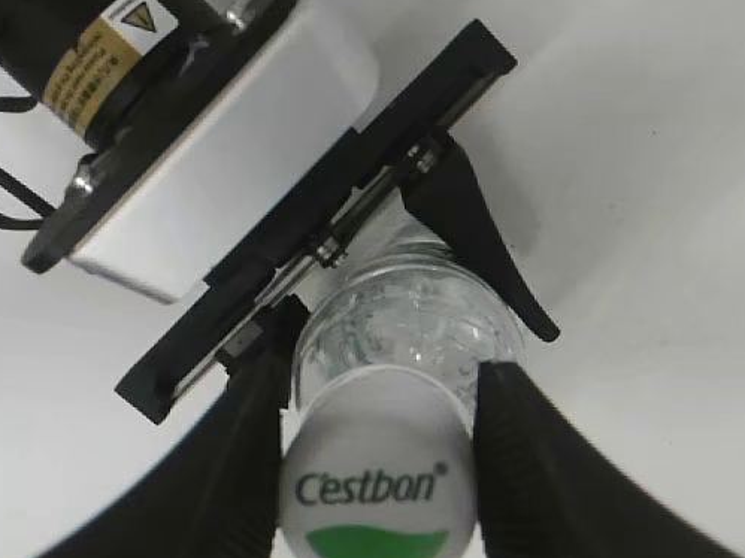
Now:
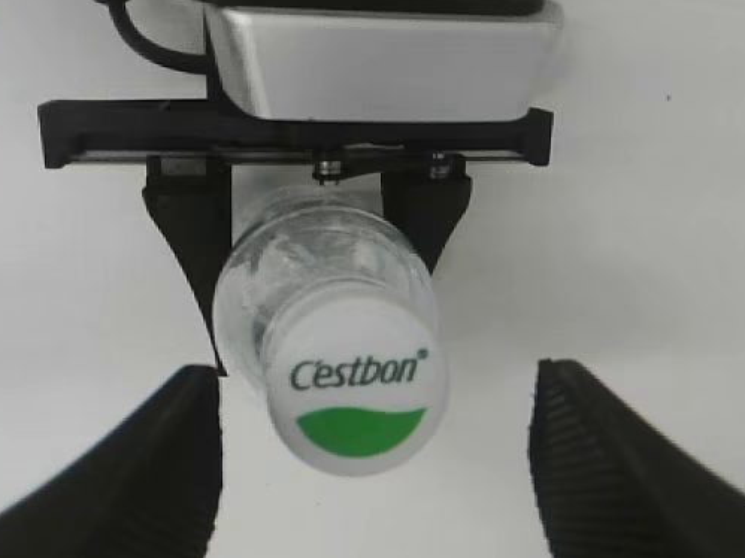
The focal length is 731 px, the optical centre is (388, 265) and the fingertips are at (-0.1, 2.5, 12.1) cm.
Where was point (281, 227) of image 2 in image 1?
[308, 343]
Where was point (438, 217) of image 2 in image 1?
[460, 199]
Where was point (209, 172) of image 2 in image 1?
[265, 326]
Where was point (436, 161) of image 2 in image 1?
[415, 157]
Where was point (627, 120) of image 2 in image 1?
out of view
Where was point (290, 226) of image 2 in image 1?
[313, 336]
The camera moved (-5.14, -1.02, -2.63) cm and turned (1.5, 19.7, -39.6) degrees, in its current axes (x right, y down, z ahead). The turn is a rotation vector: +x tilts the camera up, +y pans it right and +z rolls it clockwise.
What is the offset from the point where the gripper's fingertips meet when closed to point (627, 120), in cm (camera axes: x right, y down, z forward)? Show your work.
Match in image 1: out of view, so can't triangulate
Depth by eye ≈ 33.8 cm
Right of the camera = (x − centre x) × depth / focal length = (627 − 388) × 33.8 / 731 = 11.1 cm
Down from the camera = (y − centre y) × depth / focal length = (120 − 265) × 33.8 / 731 = -6.7 cm
From the fingertips = (right, down, depth) − fingertips = (11.1, -6.7, 33.8) − (-0.1, 2.5, 12.1) = (11.2, -9.2, 21.7) cm
Would closing now pinch that exact spot? no
